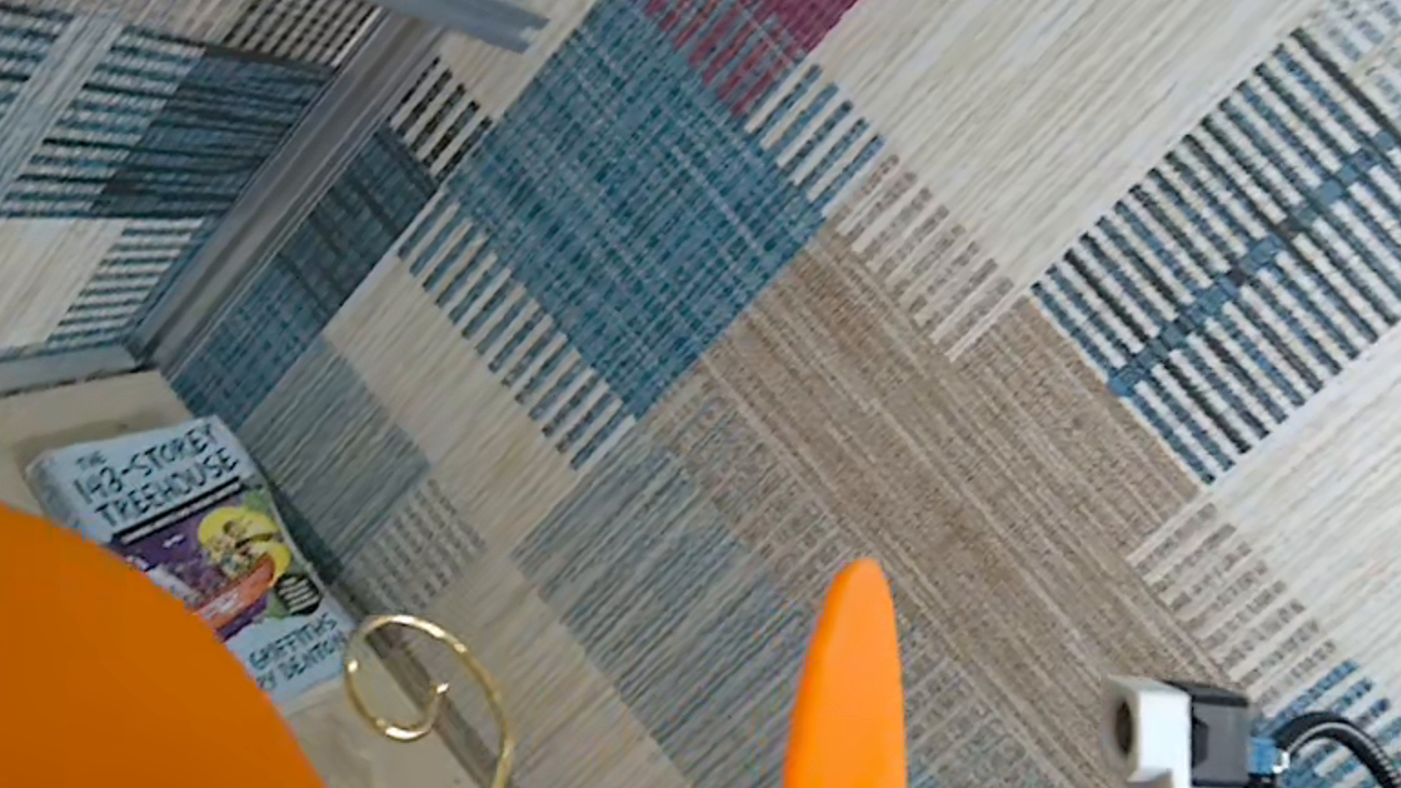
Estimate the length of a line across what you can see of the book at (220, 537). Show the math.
True size ~ 19.5 cm
Edges: (101, 440), (346, 640)
Size in pixels = sqrt((346 - 101)**2 + (640 - 440)**2) = 316 px
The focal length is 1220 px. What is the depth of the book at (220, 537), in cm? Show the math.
Depth = focal length * true size / size in pixels = 1220 * 19.5 / 316 = 75.3 cm
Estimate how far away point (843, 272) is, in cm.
81.2
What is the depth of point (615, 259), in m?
0.856
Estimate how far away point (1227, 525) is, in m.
0.761
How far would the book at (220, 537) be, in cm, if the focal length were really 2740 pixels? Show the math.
Depth = focal length * true size / size in pixels = 2740 * 19.5 / 316 = 169.1 cm
